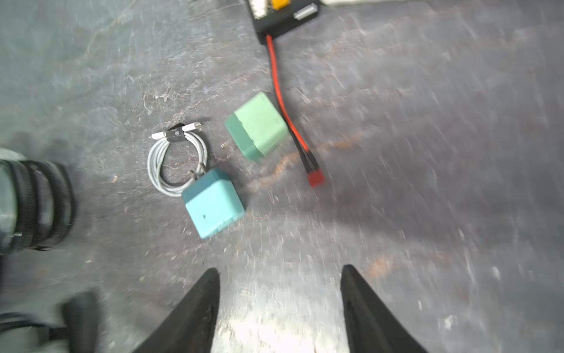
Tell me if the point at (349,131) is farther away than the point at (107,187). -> no
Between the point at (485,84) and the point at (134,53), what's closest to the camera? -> The point at (485,84).
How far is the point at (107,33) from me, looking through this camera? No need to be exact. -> 275 mm from the camera.
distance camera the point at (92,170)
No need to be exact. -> 244 mm or so.
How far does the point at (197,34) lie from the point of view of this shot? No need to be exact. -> It's 237 mm away.
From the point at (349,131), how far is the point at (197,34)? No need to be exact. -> The distance is about 208 mm.
